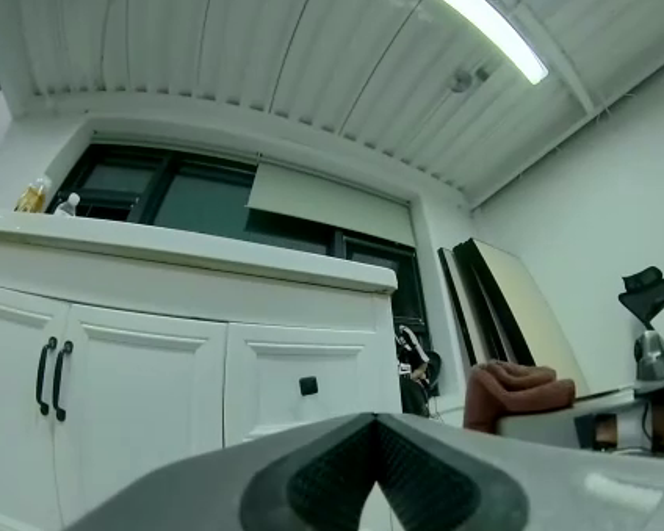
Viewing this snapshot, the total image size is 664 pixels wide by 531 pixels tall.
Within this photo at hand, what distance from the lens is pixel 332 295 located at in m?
0.500

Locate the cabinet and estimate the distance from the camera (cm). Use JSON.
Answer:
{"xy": [163, 381], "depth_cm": 31.9}

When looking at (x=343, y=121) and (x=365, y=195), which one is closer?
(x=343, y=121)

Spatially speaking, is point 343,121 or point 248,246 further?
point 343,121

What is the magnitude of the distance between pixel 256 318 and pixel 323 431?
0.363 m

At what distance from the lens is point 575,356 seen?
1352 mm

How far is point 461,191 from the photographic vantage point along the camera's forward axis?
2793 millimetres

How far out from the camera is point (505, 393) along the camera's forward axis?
0.110m

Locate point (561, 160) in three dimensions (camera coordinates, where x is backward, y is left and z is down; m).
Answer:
(-1.772, -2.399, -1.242)

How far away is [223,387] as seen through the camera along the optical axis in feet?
1.131

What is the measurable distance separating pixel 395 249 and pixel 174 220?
2.053 meters

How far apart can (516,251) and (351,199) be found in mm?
1890

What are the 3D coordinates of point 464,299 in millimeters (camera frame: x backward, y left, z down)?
(-1826, -1143, 284)

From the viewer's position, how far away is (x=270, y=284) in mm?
462

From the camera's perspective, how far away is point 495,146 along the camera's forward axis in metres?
2.137

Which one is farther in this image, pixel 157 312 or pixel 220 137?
pixel 220 137

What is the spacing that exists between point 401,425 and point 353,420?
22 millimetres

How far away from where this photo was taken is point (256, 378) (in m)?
0.369
